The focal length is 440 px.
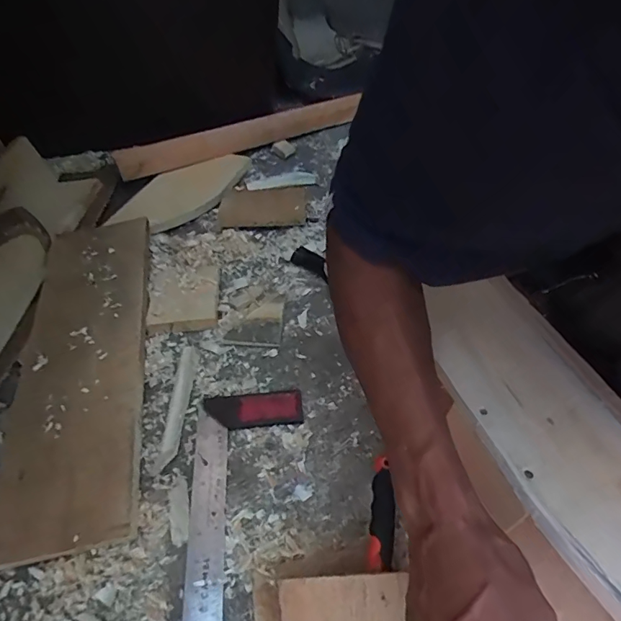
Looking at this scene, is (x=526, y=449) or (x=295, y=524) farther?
(x=295, y=524)

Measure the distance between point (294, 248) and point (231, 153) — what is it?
31.6cm

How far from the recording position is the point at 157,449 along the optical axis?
52.1cm

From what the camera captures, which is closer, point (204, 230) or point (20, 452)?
point (20, 452)

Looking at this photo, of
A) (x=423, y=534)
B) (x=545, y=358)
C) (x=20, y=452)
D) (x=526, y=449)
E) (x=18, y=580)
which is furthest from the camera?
(x=20, y=452)

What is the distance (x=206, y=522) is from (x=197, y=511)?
16 millimetres

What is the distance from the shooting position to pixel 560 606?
0.371 m

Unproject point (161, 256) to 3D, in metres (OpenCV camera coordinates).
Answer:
(-0.249, -0.091, 0.738)

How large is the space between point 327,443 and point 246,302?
0.810 feet

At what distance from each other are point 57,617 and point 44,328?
335 mm

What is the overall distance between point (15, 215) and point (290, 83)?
694 millimetres

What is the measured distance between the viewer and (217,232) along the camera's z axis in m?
0.770

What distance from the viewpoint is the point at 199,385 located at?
1.875 ft

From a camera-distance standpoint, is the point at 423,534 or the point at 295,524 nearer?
the point at 423,534

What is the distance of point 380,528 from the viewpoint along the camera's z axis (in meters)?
0.414

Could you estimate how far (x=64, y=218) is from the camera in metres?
0.789

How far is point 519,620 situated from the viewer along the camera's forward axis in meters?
0.249

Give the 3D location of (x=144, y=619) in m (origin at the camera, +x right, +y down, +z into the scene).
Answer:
(-0.155, 0.290, 0.412)

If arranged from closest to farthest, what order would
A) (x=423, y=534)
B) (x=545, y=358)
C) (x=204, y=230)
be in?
1. (x=423, y=534)
2. (x=545, y=358)
3. (x=204, y=230)

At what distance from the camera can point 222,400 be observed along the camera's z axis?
1.808 ft

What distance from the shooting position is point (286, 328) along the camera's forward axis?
0.635 metres

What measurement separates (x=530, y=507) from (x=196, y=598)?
1.031 ft

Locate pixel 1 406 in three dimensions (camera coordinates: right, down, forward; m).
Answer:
(-0.388, 0.121, 0.554)
